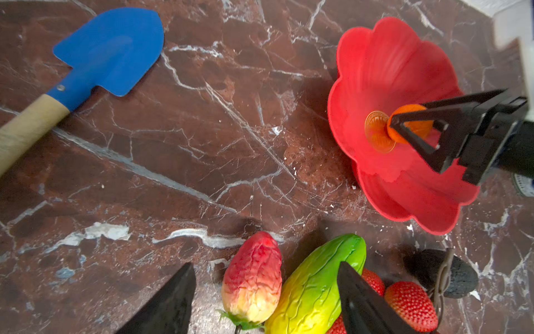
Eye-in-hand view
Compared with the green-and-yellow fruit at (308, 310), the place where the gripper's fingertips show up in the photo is higher.
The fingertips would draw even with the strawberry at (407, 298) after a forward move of 0.042m.
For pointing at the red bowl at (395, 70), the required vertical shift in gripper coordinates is up.
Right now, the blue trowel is 0.224m from the gripper tips.
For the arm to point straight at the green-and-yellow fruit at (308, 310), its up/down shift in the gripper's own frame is 0.085m down.
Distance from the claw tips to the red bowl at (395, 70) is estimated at 0.324m.
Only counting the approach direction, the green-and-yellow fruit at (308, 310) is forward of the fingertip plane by 0.029m.
